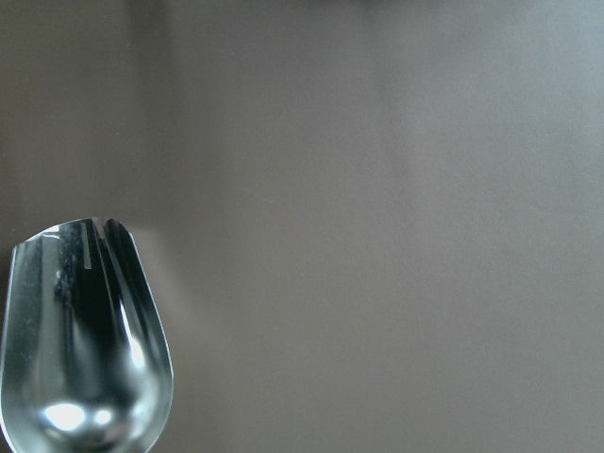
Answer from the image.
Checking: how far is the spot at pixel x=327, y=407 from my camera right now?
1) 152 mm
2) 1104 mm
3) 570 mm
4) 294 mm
4) 294 mm
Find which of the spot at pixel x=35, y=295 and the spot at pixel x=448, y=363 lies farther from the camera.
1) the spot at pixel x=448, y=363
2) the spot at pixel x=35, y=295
1) the spot at pixel x=448, y=363
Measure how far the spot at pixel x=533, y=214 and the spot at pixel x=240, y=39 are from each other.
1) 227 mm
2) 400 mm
1) 227 mm
